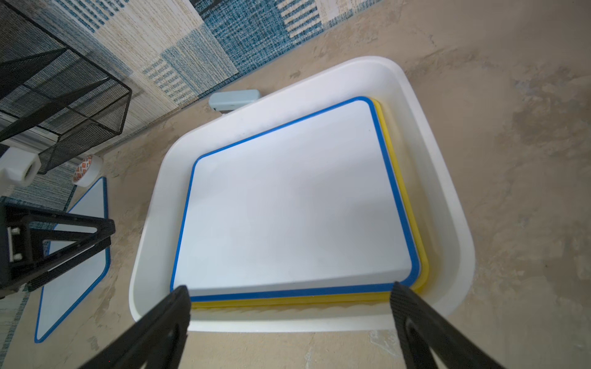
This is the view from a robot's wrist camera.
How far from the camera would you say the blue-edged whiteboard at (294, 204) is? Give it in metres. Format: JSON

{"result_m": 0.261}

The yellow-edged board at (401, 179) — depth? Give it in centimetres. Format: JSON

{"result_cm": 22.0}

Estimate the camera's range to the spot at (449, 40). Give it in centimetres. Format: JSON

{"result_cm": 28.3}

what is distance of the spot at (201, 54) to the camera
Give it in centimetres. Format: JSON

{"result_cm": 46.4}

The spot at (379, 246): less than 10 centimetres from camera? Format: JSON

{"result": false}

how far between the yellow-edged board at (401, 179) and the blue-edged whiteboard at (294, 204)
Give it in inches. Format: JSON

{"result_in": 4.9}

